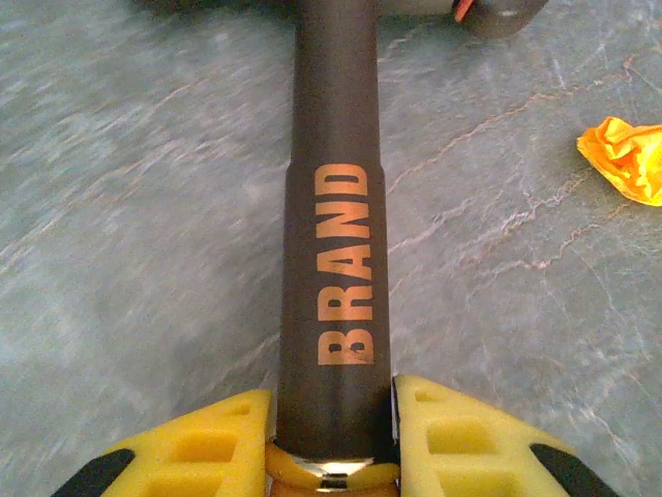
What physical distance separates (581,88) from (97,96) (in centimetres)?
15.2

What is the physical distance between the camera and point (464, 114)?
12.9cm

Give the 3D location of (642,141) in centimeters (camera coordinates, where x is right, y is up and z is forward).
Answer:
(9.2, 3.1, 11.7)

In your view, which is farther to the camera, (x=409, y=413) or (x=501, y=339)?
(x=501, y=339)

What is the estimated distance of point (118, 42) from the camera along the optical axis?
0.374 ft

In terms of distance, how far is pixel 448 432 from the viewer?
0.069m

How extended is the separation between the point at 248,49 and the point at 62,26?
0.168 feet

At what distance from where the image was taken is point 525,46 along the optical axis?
5.21 inches

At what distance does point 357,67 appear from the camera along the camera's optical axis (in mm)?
93

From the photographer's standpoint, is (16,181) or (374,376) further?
(16,181)

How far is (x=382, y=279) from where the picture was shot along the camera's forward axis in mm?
87

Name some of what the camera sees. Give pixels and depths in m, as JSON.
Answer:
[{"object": "brush", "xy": [331, 207], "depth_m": 0.084}, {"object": "table", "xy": [134, 207], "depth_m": 0.114}]

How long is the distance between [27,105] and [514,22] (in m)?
0.136

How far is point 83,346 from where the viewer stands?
0.111 m

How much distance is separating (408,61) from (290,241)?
0.077 metres

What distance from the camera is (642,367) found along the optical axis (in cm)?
13.5

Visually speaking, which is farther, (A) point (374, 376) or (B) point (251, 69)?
(B) point (251, 69)

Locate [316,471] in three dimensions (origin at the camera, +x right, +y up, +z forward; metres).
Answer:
(-0.002, -0.040, 0.073)
